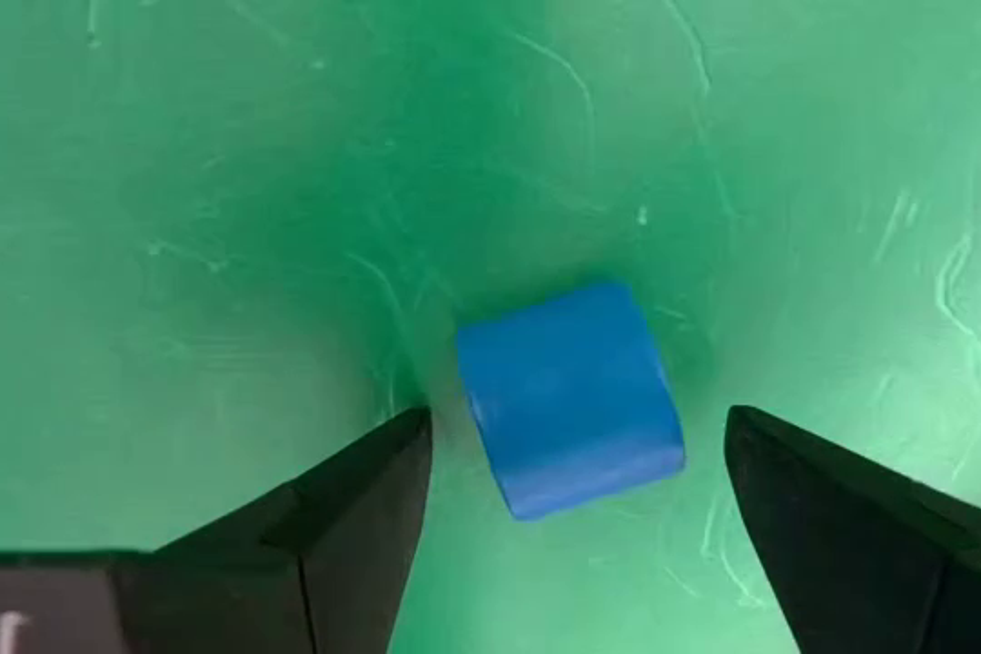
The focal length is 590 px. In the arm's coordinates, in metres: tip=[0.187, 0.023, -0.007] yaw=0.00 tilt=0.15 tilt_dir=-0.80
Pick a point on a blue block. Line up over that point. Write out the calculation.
Blue block: pixel (562, 373)
Going straight down, the gripper lands at: (575, 429)
Gap right in the image ~ -0.005 m
Gap up in the image ~ 0.019 m
Image right, in the arm's axes = (cos(yaw), sin(yaw)) = (cos(0.00), sin(0.00)) = (1.000, 0.000)
Image up, in the arm's axes = (-sin(yaw), cos(yaw)) = (0.000, 1.000)
Move = gap right * image right + gap up * image up = -0.005 * (1.000, 0.000) + 0.019 * (0.000, 1.000) = (-0.005, 0.019) m
New position = tip + move = (0.187, 0.023) + (-0.005, 0.019) = (0.182, 0.042) m
Distance to move = sqrt((-0.005)**2 + 0.019**2) = 0.01965 m
Lined up before moving (within 0.02 m)? 0.01965 < 0.02, so yes
